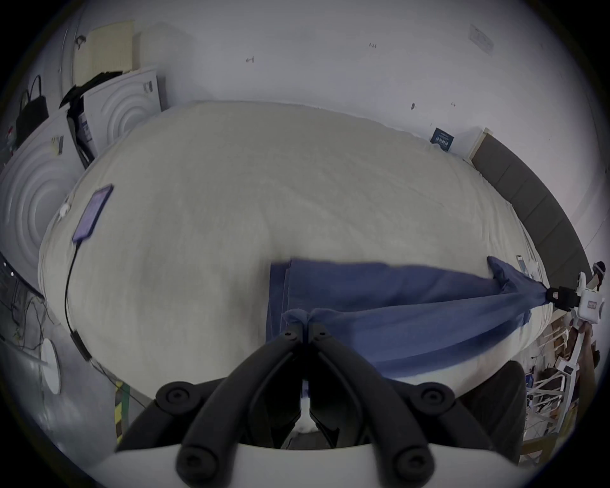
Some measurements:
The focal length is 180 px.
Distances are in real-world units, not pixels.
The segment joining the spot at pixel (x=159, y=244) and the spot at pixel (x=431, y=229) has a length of 0.48 metres.
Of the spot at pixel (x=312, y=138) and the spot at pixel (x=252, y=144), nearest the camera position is the spot at pixel (x=252, y=144).
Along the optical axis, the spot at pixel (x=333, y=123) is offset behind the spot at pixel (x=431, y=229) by 0.25 metres.
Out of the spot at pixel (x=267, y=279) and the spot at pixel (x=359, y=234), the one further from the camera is the spot at pixel (x=359, y=234).
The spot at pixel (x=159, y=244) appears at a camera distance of 0.20 metres.
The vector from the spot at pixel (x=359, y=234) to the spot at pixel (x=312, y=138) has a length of 0.32 metres.
